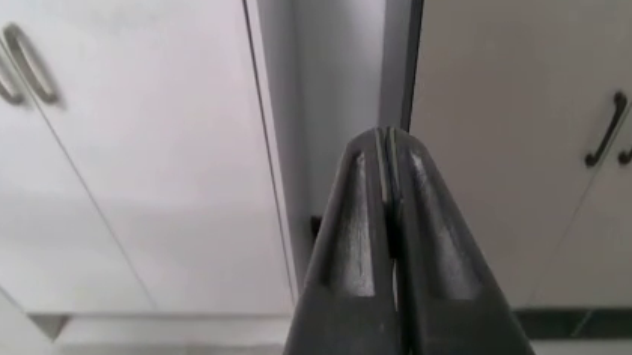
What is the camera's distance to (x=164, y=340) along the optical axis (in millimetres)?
1094

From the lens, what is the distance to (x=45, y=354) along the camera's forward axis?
109.3 cm

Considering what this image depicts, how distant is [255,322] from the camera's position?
3.635 ft

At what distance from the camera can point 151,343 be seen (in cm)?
109.2
